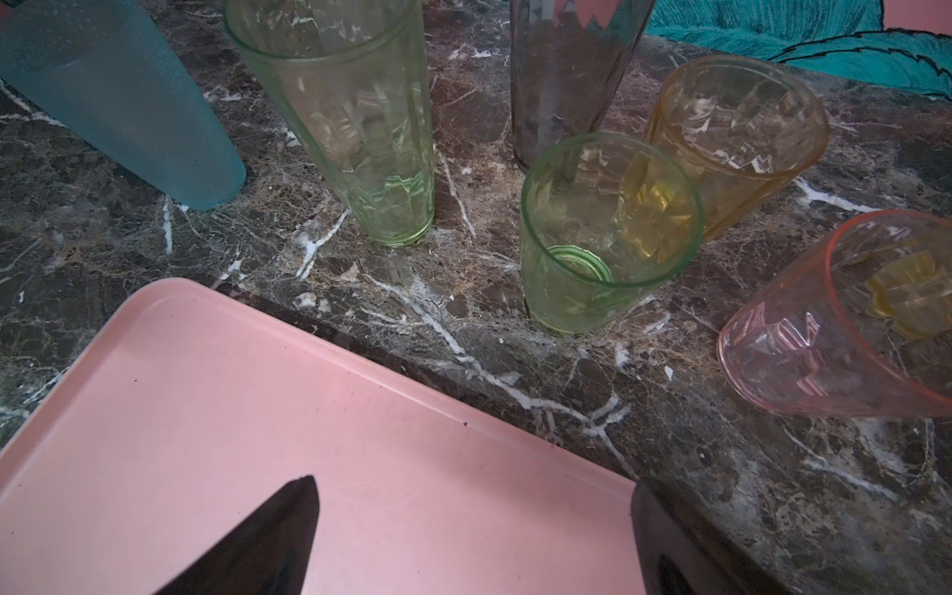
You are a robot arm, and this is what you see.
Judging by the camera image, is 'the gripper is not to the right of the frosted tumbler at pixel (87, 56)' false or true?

false

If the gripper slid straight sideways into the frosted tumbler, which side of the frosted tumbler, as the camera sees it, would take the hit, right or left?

right

